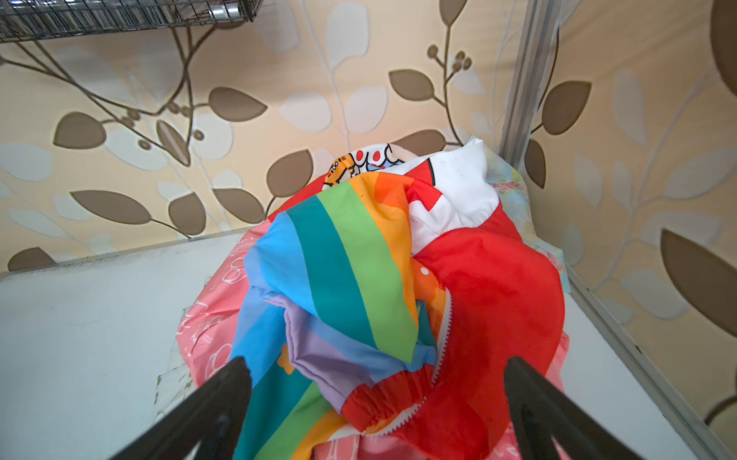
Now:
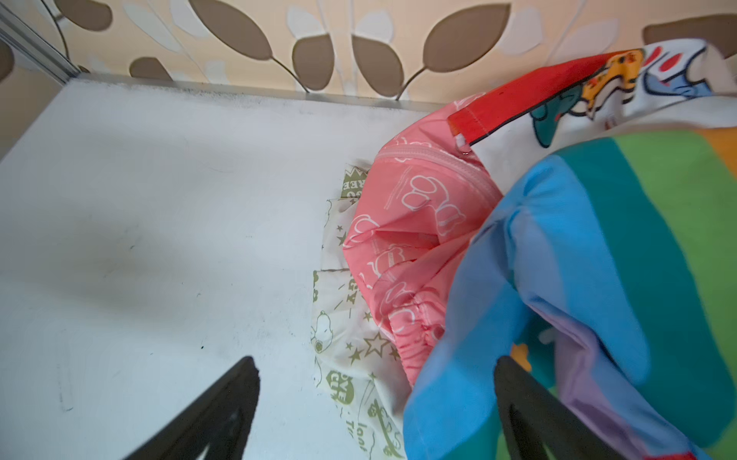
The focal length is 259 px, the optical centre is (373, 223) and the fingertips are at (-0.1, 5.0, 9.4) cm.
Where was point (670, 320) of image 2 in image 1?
[325, 271]
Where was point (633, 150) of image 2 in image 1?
[324, 196]
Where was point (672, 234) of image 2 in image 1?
[336, 228]
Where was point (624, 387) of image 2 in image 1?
[326, 328]
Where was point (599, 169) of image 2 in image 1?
[303, 210]
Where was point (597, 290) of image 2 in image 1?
[282, 269]
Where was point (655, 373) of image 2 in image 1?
[317, 304]
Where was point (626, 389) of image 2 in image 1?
[328, 329]
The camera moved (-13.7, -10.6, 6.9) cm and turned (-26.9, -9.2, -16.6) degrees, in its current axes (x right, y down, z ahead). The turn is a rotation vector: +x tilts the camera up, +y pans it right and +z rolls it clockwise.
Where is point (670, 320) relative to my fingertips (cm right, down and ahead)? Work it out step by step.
In image 1: (325, 271)
Lens distortion: small
Without the rotation = (325, 271) rotated by (26.9, 9.2, 16.6) degrees = (373, 138)
Parallax in x = 373 − 670 = -297 px
Pixels from centre = 373 − 373 = 0 px
Depth = (focal length × move right − pixels from centre × move ahead) ÷ parallax = (259 × (-13.7) − 0 × 6.9) ÷ (-297) = (-3548.3 − 0) ÷ (-297) = -3548.3 ÷ (-297) = 11.9 cm
Right of the camera ≈ 13.7 cm
Down from the camera ≈ 4.2 cm
From the fingertips = (right, down, depth) − fingertips = (13.7, 4.2, 11.9) − (-0.1, 5.0, 9.4) = (13.8, -0.8, 2.5) cm
Is that point where the fingertips would close? no
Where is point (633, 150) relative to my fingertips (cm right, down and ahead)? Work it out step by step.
In image 1: (324, 196)
Lens distortion: small
Without the rotation = (324, 196) rotated by (26.9, 9.2, 16.6) degrees = (392, 49)
Parallax in x = 392 − 633 = -241 px
Pixels from centre = 392 − 373 = 19 px
Depth = (focal length × move right − pixels from centre × move ahead) ÷ parallax = (259 × (-13.7) − 19 × 6.9) ÷ (-241) = (-3548.3 − 131.1) ÷ (-241) = -3679.4 ÷ (-241) = 15.3 cm
Right of the camera ≈ 15.4 cm
Down from the camera ≈ -4.1 cm
From the fingertips = (right, down, depth) − fingertips = (15.4, -4.1, 15.3) − (-0.1, 5.0, 9.4) = (15.5, -9.1, 5.9) cm
Is that point where the fingertips would close? no
